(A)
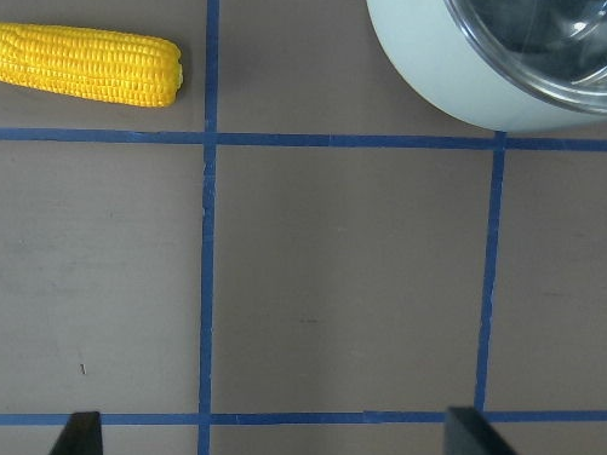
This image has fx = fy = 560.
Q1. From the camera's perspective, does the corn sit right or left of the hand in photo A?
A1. left

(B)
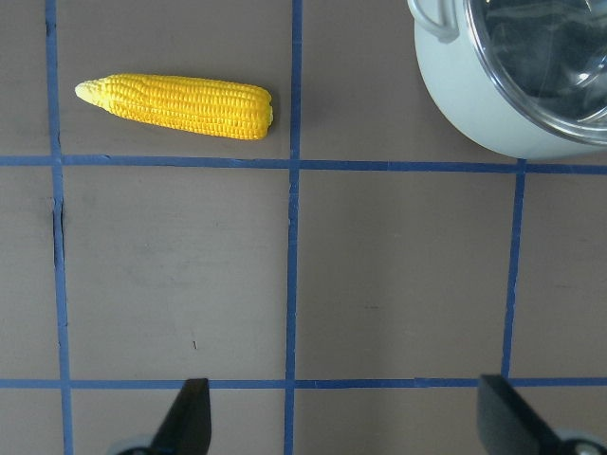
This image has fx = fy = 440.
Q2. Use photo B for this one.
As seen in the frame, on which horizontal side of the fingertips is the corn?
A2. left

